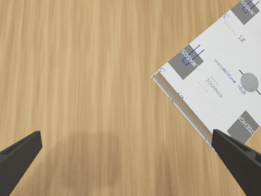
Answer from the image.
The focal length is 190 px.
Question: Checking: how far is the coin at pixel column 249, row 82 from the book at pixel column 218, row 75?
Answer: about 0.038 meters

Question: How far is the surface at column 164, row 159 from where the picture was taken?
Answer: about 0.216 meters

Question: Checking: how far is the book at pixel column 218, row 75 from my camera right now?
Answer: about 0.219 meters

